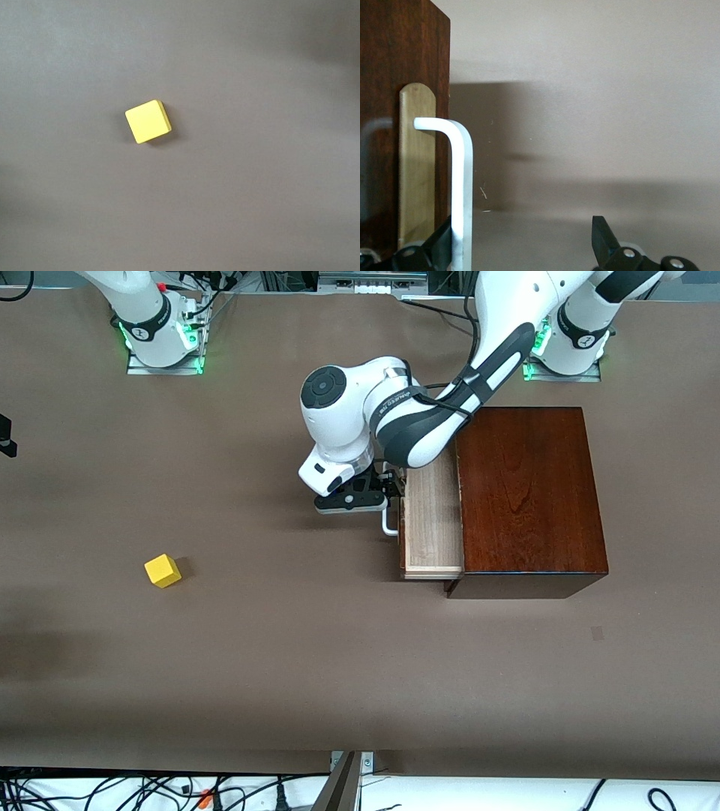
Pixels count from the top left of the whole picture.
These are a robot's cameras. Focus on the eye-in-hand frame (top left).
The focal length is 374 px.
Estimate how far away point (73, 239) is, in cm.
60.8
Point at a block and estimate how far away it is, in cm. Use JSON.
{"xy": [149, 120], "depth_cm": 52.8}
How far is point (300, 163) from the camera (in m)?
0.581
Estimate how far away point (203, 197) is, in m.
0.593
